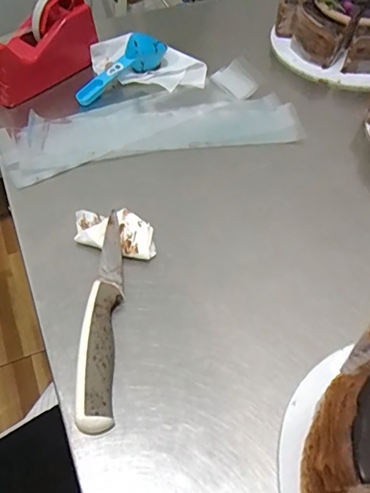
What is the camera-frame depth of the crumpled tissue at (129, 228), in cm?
42.5
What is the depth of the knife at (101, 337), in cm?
36.8
